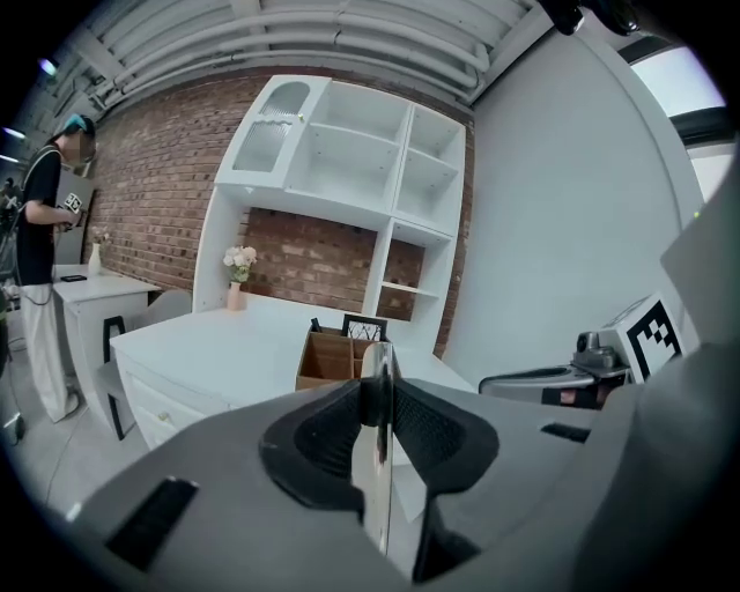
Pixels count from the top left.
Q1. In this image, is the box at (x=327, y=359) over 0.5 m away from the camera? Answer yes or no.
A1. No

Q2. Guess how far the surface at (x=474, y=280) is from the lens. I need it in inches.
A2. About 37.2 in from the camera.

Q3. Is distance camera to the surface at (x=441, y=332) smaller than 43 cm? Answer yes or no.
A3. No

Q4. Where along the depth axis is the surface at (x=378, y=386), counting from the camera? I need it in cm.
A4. It's roughly 9.5 cm from the lens.

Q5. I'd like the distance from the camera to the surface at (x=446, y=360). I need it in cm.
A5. Roughly 103.7 cm from the viewpoint.

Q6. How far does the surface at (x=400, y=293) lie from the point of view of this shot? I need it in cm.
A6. Maybe 98.4 cm.

